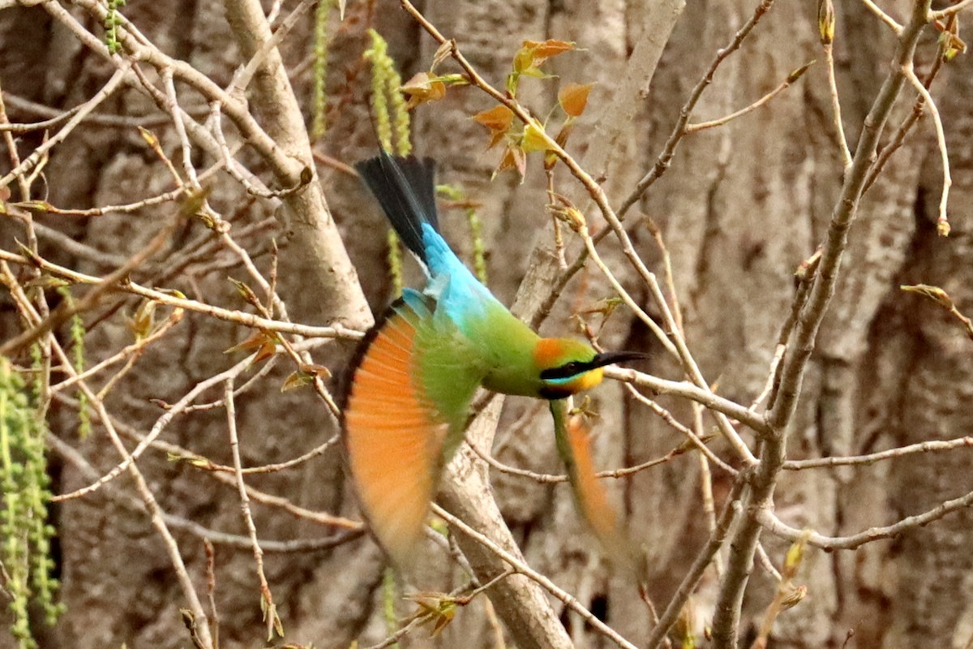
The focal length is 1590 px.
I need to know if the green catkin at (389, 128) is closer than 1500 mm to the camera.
yes
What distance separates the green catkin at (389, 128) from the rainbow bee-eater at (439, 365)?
Estimated: 199 mm.
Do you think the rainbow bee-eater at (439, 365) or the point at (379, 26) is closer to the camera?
Should be the rainbow bee-eater at (439, 365).
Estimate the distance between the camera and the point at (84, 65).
Roughly 954 mm from the viewpoint.
